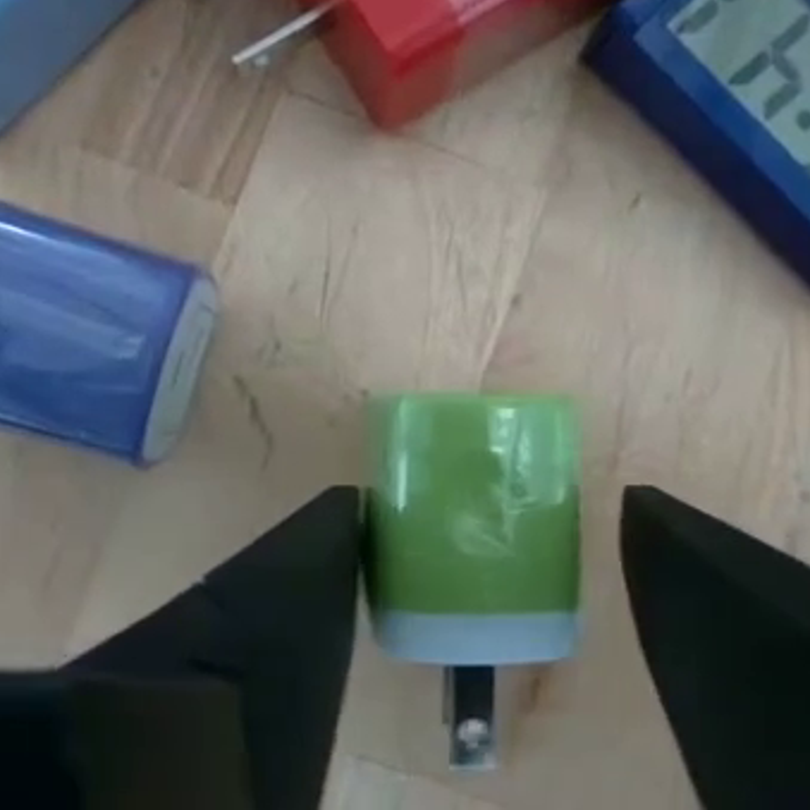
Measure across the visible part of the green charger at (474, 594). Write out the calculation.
Actual size ≈ 4.9 cm
Edge pixels: (474, 393), (474, 768)
Size in the image = 768 - 393 = 375 px
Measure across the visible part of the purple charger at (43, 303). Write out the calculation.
Actual size ≈ 2.5 cm
Edge pixels: (9, 425), (66, 225)
Size in the image = √((66 - 9)² + (425 - 225)²) = 208 px
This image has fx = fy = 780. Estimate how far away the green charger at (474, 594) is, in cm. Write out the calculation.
Distance from the camera = focal length · actual size / size in the image = 780 · 4.9 / 375 = 10.2 cm
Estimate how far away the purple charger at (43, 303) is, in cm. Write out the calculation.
Distance from the camera = focal length · actual size / size in the image = 780 · 2.5 / 208 = 9.4 cm
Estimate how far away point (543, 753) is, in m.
0.13
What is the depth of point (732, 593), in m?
0.07
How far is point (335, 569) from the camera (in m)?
0.09
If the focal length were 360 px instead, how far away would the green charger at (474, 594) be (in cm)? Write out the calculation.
Distance from the camera = focal length · actual size / size in the image = 360 · 4.9 / 375 = 4.7 cm
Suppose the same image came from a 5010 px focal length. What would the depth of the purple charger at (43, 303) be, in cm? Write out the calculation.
Distance from the camera = focal length · actual size / size in the image = 5010 · 2.5 / 208 = 60.2 cm
